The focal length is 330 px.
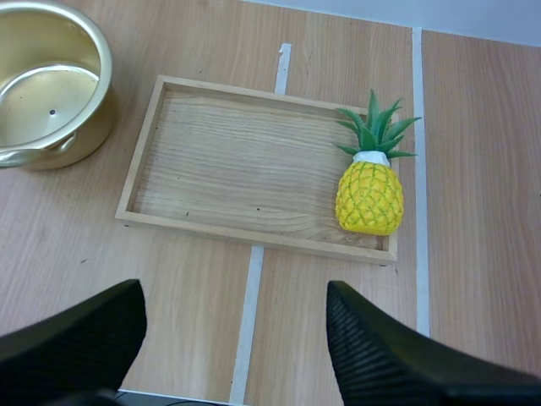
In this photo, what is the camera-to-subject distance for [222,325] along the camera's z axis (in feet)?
0.980

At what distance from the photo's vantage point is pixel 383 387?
70 millimetres

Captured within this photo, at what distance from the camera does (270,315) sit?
0.998ft

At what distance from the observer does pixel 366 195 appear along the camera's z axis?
0.278m

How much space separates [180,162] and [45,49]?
18.4 centimetres

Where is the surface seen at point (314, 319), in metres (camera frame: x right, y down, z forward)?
(0.039, 0.106, 0.306)

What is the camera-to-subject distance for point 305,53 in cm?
39.8

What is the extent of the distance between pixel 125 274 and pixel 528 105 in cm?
49.5

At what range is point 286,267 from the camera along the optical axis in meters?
0.319

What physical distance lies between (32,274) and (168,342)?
0.142 metres

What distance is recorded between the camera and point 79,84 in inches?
13.76

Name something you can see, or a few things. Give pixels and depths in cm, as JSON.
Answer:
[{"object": "tray", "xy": [254, 173], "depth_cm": 33.7}]

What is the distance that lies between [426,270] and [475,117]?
20.0cm

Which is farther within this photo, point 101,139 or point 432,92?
point 432,92

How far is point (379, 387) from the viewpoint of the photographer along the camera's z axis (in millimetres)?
72

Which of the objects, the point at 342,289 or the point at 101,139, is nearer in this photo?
the point at 342,289

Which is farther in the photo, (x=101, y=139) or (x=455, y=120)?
(x=455, y=120)

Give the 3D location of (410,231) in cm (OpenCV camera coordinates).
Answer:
(14.2, 2.7, 33.9)
